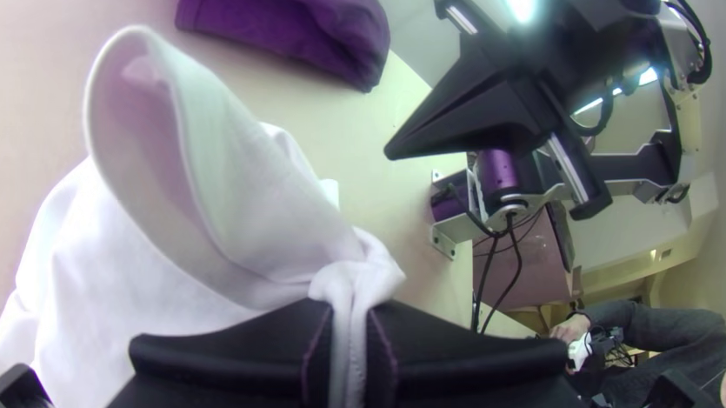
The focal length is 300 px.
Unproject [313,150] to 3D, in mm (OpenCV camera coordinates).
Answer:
(-44, -48, 264)

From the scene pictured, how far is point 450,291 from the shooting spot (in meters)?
0.345

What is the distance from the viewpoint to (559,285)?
2.523ft

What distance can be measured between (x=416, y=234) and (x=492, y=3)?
145.7 cm

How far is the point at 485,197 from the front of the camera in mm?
316

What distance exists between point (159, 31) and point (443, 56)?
1.661 m

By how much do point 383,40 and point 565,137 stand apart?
0.264m

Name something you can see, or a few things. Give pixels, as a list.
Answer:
- white t-shirt [81, 298]

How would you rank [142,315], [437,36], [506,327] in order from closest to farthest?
[142,315] < [506,327] < [437,36]

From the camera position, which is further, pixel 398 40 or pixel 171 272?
pixel 398 40

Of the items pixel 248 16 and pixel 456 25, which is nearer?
pixel 456 25

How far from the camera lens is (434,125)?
147 millimetres

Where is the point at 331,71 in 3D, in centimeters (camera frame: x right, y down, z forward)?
(-3.3, -14.5, 30.6)

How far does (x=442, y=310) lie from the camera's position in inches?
12.71

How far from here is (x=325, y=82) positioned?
30.9cm

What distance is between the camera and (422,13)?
1.351 m

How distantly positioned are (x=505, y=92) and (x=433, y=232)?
0.786 feet

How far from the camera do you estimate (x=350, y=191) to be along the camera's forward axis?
11.05 inches
